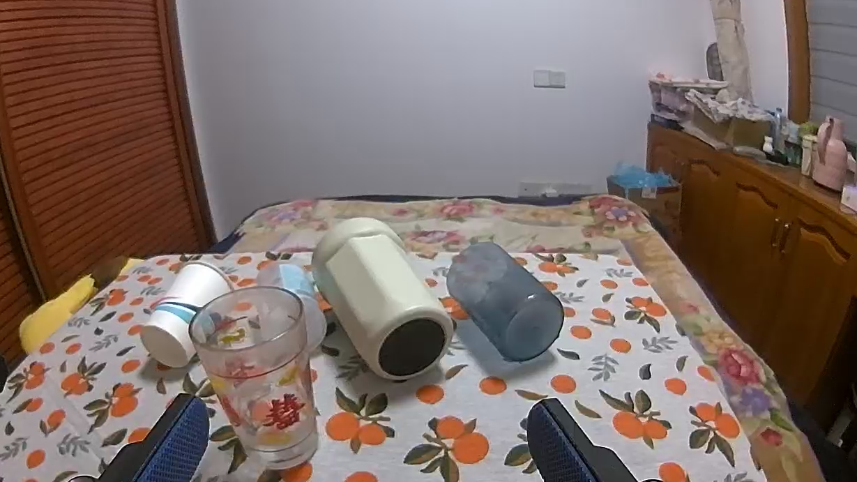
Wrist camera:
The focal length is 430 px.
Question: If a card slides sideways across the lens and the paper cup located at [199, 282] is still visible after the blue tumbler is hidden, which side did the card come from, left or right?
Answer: right

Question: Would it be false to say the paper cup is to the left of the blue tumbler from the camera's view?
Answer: no

